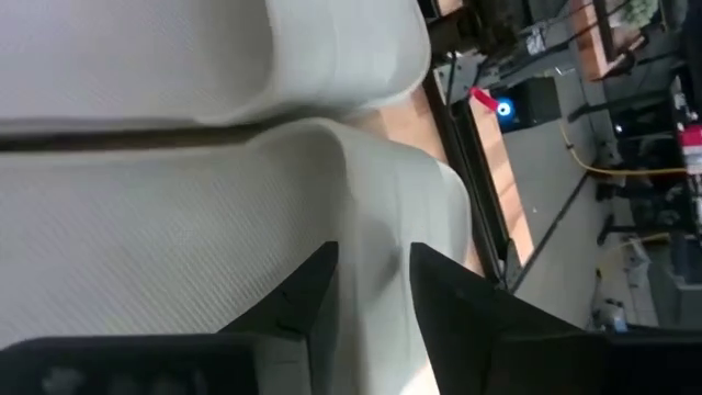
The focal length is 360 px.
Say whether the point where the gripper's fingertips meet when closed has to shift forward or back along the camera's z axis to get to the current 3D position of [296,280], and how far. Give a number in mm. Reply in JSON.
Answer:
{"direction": "back", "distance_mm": 30}

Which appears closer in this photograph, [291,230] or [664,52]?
[291,230]

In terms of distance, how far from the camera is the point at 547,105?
183.1cm

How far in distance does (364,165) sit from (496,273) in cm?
50.0

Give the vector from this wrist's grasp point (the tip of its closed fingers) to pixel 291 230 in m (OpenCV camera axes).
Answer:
(-0.029, -0.007, 0.008)

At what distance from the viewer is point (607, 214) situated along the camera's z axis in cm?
388.0

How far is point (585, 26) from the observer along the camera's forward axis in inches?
47.04

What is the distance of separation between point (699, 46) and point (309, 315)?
4.89 metres

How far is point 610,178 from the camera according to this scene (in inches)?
149.49

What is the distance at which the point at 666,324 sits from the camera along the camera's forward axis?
3.62 metres

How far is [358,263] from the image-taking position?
0.321 ft

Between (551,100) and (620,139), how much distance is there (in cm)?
263.4

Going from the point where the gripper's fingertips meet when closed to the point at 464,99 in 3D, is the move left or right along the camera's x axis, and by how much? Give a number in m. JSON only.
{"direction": "right", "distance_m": 0.155}

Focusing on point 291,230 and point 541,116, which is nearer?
point 291,230

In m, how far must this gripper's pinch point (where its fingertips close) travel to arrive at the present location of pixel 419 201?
0.03

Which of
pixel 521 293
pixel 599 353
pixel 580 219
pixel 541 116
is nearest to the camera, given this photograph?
pixel 599 353

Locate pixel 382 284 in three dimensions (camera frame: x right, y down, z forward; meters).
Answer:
(0.010, 0.026, 0.104)

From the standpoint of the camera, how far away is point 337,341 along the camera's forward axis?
9.7cm

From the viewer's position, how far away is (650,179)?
3530 millimetres

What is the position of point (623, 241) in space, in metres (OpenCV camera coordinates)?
(3.210, 0.533, 4.112)

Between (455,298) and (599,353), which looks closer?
(599,353)

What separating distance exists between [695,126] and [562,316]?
2.04 m

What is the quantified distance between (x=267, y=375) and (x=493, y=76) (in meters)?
0.57

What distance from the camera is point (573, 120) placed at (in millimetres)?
3439

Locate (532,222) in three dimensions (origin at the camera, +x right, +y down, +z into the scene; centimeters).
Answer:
(138.4, 19.5, 266.6)

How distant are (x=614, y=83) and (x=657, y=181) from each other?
1130 millimetres

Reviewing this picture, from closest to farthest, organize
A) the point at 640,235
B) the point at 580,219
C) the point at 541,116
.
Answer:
the point at 541,116
the point at 580,219
the point at 640,235
